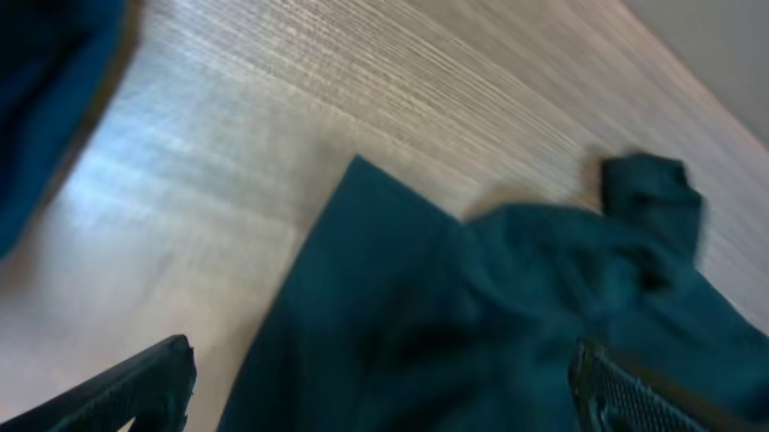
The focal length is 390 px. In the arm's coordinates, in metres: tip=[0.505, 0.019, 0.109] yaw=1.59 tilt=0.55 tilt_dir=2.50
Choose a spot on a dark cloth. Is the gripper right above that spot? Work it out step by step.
Dark cloth: pixel (430, 316)
Spot straight below the gripper: (302, 271)
Error right in the picture ≈ 0.076 m
Error up in the picture ≈ -0.031 m
Picture right, in the arm's axes = (cos(yaw), sin(yaw)) = (cos(1.59), sin(1.59)) = (-0.019, 1.000)
Picture up, in the arm's axes = (-sin(yaw), cos(yaw)) = (-1.000, -0.019)
Move = error right × picture right + error up × picture up = 0.076 × (-0.019, 1.000) + (-0.031) × (-1.000, -0.019) = (0.030, 0.077) m
Target = tip + move = (0.505, 0.019) + (0.030, 0.077) = (0.535, 0.096) m
Distance to move = √(0.030² + 0.077²) = 0.083 m
Lined up (within 0.02 m)? 0.083 ≥ 0.02, so no
